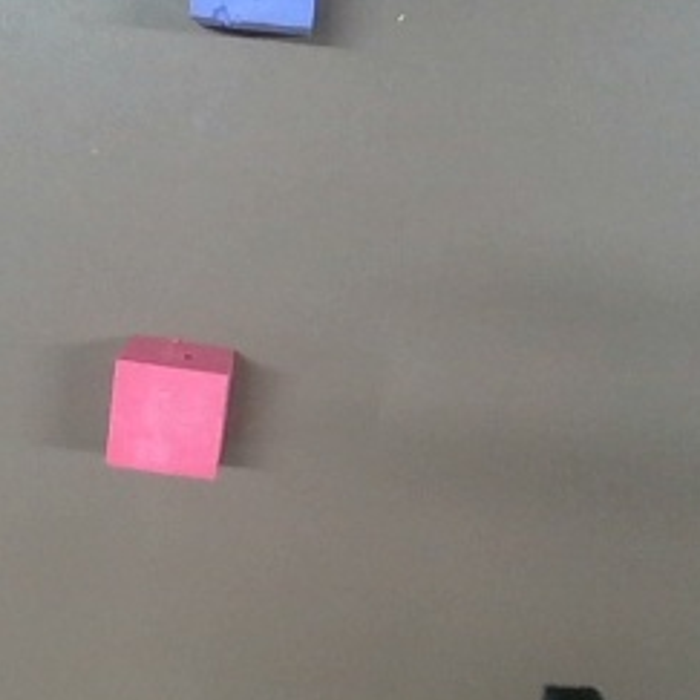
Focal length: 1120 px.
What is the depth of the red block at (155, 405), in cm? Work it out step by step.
Actual span ≈ 6.2 cm
Endpoints: (111, 399), (228, 415)
Span in the image = sqrt((228 - 111)^2 + (415 - 399)^2) = 118 px
Distance = focal length * actual span / span in the image = 1120 * 6.2 / 118 = 58.8 cm
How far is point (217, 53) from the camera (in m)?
0.615
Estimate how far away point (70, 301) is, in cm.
64.1
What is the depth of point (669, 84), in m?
0.617
